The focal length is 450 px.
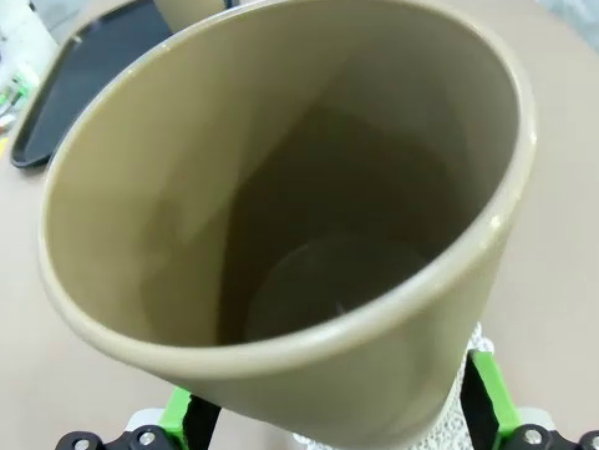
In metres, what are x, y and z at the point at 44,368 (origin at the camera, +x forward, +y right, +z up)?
(0.247, -0.165, -0.089)

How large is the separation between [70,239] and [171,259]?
0.032 metres

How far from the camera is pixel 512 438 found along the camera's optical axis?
87 mm

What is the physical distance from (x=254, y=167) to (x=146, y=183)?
32mm

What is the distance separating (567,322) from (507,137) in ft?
0.524

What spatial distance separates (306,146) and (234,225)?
0.098 feet

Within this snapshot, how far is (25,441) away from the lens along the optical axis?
21.9cm

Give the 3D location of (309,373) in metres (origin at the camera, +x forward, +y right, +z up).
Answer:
(0.053, 0.001, -0.018)

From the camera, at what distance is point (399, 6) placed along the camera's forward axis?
0.257 feet

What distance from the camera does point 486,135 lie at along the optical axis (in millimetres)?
77

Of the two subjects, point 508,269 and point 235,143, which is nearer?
point 235,143

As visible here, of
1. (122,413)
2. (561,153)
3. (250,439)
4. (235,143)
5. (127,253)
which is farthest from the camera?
(561,153)

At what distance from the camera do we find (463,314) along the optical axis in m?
0.063

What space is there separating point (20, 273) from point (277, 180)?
284mm

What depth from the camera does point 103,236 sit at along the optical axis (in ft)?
0.278

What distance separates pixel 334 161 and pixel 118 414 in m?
0.187

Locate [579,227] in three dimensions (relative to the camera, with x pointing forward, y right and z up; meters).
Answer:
(0.209, 0.149, -0.001)

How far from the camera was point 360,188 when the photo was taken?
0.415ft

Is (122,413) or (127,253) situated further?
(122,413)

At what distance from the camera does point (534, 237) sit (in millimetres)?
213

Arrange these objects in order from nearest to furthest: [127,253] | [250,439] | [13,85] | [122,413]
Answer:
1. [127,253]
2. [250,439]
3. [122,413]
4. [13,85]

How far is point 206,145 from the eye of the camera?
10.6cm
